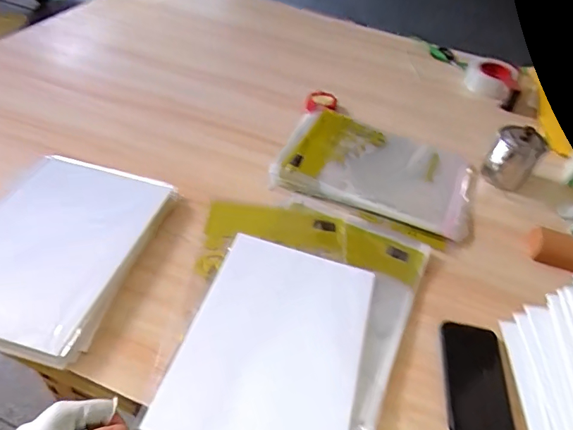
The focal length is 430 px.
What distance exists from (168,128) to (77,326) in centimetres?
43.2

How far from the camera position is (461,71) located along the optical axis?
1.124m

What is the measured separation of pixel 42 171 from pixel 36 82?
0.902 ft

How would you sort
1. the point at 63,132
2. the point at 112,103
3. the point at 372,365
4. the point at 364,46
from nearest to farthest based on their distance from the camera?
the point at 372,365, the point at 63,132, the point at 112,103, the point at 364,46

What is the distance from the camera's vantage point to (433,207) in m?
0.731

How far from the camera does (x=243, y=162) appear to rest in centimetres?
80.9

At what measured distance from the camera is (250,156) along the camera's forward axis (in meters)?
0.822

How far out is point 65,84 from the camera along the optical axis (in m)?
0.856

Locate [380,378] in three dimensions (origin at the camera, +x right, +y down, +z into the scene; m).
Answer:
(0.113, 0.195, 0.512)

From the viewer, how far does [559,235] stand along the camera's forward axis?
664 millimetres

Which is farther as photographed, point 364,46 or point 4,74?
point 364,46

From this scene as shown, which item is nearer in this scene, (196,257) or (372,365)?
(372,365)

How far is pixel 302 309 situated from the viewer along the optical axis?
0.553m

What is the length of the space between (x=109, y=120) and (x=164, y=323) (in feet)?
1.474

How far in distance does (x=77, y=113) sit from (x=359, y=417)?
725mm

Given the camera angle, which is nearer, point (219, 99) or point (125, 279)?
point (125, 279)

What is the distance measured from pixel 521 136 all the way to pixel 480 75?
310 mm

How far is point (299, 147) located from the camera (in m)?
0.802

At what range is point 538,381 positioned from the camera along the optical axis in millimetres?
514

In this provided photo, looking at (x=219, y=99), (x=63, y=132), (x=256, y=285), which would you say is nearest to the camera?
(x=256, y=285)

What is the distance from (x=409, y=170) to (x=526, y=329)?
1.088 ft

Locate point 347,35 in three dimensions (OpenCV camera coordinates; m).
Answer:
(0.150, -0.440, 1.052)

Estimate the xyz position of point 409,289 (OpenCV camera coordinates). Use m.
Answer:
(0.175, 0.106, 0.612)
